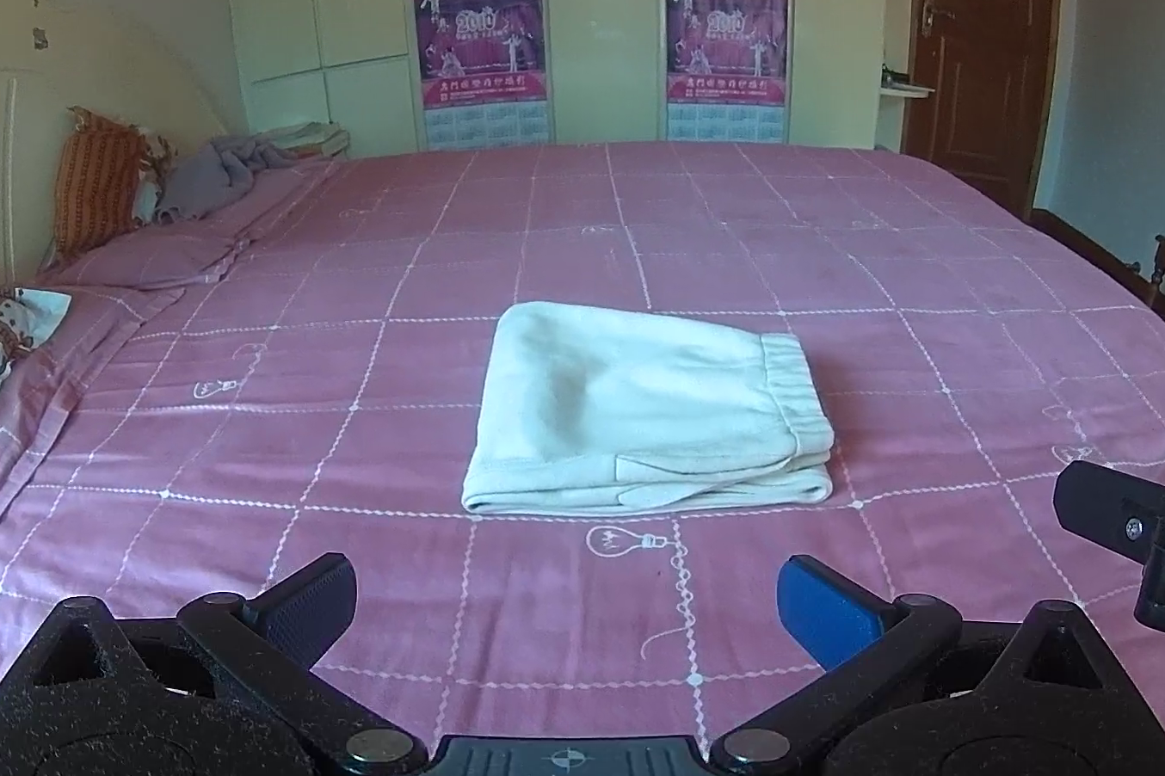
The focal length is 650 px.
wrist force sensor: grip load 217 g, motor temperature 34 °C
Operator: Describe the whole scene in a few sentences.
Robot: A folded pale garment with an elastic waistband lies on a large bed covered with a patterned spread. Pillows and some cloth are at the left side, while two matching calendar posters and a wooden door are in the background. The jaws of a black gripper reach in from the bottom of the view.
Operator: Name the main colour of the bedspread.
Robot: The bedspread is mainly a dusty pink or mauve.
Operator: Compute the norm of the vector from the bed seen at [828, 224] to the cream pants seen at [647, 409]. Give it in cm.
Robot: Just about 61.5 cm.
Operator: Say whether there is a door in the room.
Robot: Yes, there is a door at the upper right.
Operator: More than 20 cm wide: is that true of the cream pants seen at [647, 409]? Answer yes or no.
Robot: Yes
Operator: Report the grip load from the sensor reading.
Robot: 217 g
